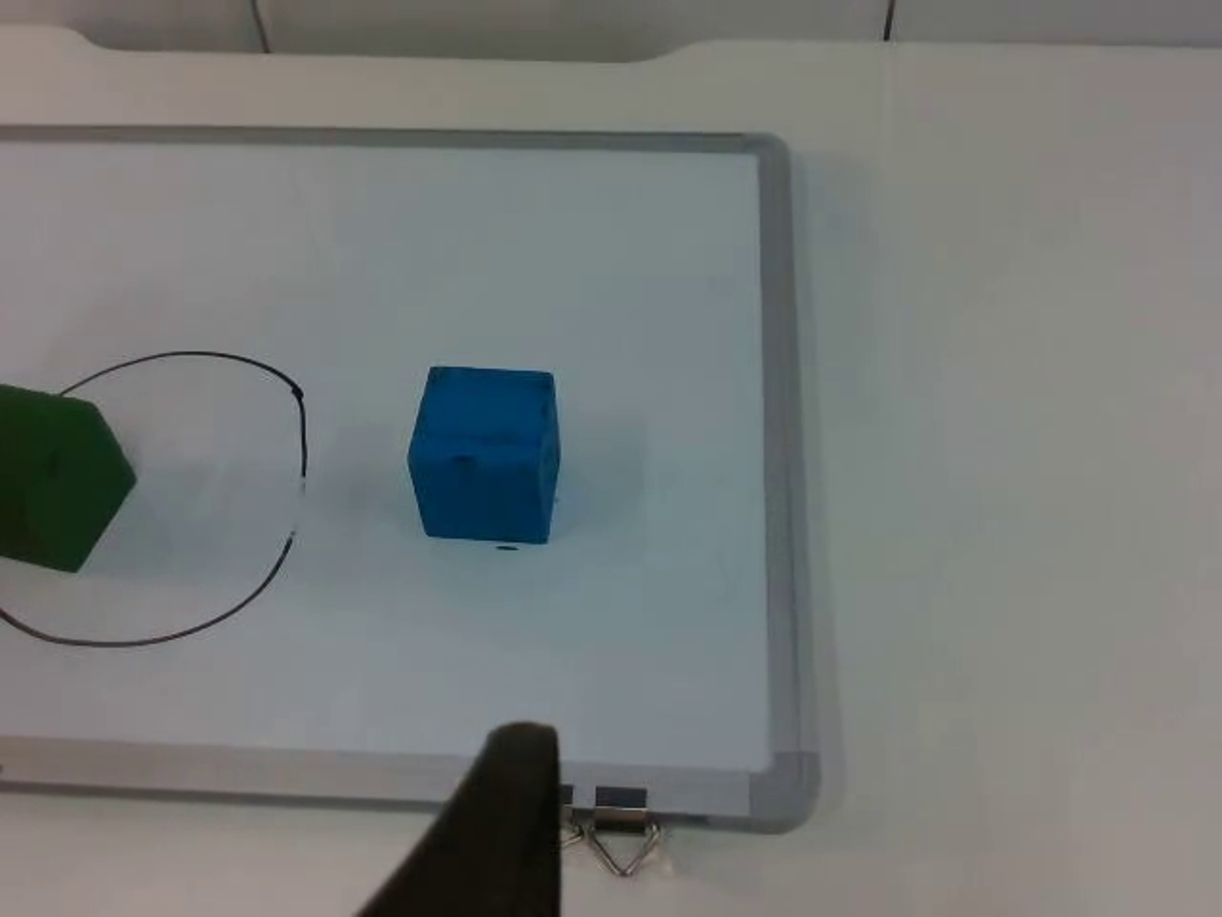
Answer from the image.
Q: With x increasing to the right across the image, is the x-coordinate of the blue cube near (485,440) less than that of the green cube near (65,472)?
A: no
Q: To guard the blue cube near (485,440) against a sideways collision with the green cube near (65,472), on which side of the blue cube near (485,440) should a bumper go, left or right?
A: left
